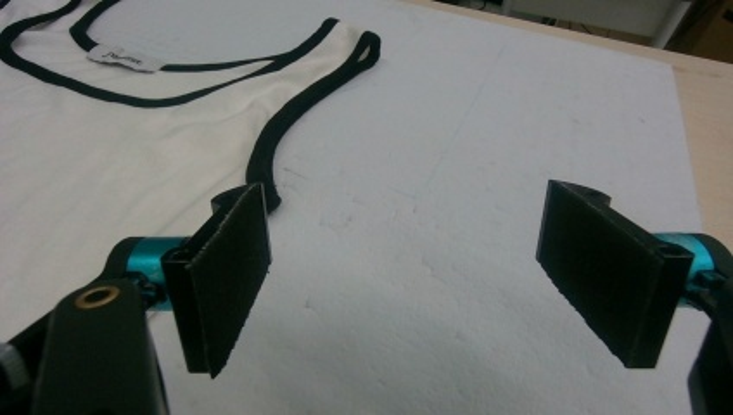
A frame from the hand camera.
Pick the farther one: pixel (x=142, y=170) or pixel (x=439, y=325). pixel (x=142, y=170)
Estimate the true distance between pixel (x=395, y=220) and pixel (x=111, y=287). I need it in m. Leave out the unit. 0.114
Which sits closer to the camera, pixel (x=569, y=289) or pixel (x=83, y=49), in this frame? pixel (x=569, y=289)
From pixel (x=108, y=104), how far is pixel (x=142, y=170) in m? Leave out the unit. 0.072
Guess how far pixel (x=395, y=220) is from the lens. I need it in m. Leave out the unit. 0.162
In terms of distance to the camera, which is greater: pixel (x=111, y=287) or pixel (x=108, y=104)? pixel (x=108, y=104)
